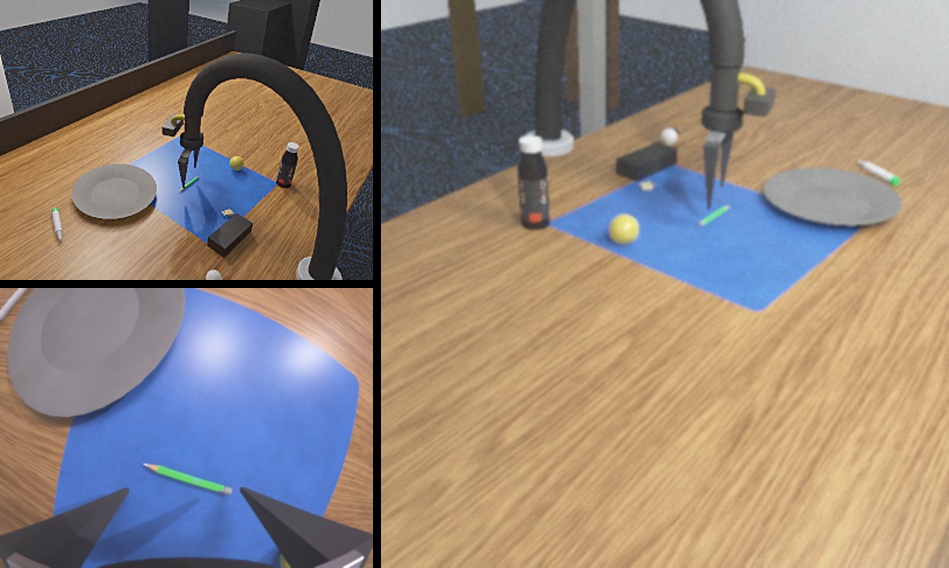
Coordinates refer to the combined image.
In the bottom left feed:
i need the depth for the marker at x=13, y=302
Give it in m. About 0.151 metres.
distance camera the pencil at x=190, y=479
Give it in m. About 0.166 metres.
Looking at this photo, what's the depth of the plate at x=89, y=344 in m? About 0.163 metres.
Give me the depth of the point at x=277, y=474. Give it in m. About 0.177 metres.
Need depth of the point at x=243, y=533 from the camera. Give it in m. About 0.177 metres.
